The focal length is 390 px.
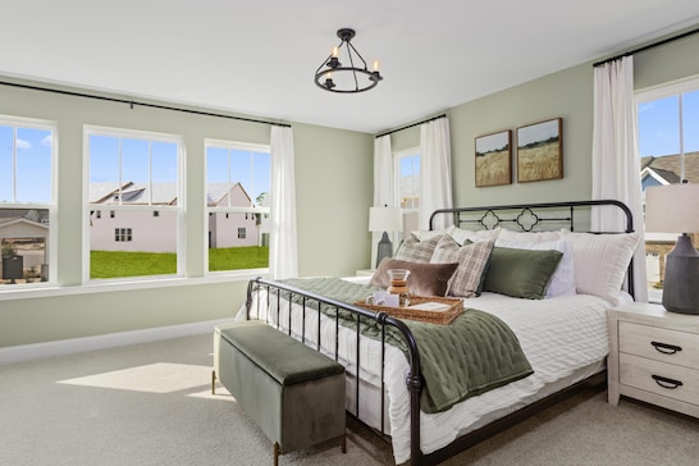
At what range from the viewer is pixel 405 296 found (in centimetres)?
233

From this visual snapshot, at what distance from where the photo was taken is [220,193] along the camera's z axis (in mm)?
4652

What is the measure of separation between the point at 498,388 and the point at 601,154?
2.25 m

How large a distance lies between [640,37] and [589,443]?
282 cm

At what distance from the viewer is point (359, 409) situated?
1.93m

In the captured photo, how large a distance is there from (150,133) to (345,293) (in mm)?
2952

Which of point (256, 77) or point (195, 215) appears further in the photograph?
point (195, 215)

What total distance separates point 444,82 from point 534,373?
276 centimetres

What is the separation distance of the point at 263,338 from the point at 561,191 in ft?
9.32

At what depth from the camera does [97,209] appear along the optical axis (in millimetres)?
3976

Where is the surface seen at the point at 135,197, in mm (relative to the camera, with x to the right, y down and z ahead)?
(-2308, -376, 4191)

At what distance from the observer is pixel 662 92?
2897 millimetres

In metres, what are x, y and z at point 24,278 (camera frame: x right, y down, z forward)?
(-3.06, 0.43, 3.66)

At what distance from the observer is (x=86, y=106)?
3831mm

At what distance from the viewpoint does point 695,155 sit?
2.76 m

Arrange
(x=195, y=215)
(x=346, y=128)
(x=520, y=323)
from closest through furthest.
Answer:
(x=520, y=323), (x=195, y=215), (x=346, y=128)

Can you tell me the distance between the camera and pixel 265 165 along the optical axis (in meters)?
4.98

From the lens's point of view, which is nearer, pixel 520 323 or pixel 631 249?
pixel 520 323

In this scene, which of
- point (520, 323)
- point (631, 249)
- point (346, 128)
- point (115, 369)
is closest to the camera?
point (520, 323)

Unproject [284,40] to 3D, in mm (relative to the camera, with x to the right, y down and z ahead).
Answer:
(-479, -1421, 2898)

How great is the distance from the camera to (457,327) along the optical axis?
188cm

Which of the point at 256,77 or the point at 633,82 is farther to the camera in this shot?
the point at 256,77

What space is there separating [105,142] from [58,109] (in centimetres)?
48
